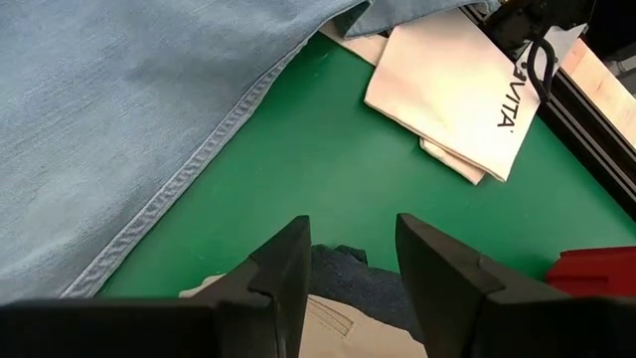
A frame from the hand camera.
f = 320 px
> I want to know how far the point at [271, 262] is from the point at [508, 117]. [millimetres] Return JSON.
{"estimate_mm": 375}
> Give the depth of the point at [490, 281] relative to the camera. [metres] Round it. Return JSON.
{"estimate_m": 0.06}
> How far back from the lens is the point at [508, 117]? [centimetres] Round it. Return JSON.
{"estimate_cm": 36}
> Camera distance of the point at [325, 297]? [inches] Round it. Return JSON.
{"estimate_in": 9}
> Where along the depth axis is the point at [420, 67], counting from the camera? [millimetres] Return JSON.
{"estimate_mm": 346}
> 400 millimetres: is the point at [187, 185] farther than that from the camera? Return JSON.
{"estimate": false}
